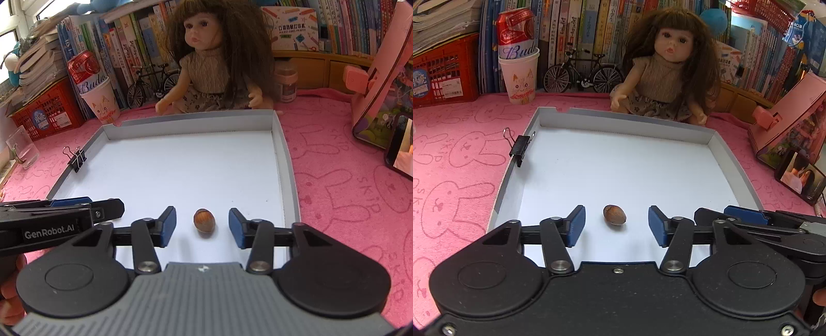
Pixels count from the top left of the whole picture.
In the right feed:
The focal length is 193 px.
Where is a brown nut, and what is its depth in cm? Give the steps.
Position in the image: (614, 214)
Opposite edges: (603, 212), (626, 217)
Apparent size = √((626 - 603)² + (217 - 212)²) = 24 px
True size ≈ 2.3 cm
Depth = focal length · true size / apparent size = 193 · 2.3 / 24 = 18.5 cm
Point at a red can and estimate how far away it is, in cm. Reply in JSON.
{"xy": [516, 32], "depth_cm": 22.2}
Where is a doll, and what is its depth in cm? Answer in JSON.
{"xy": [667, 69], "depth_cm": 30.6}
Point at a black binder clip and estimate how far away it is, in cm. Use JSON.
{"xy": [519, 149], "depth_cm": 19.0}
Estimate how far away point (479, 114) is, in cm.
28.3
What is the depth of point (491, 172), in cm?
20.3
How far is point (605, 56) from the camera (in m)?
0.37
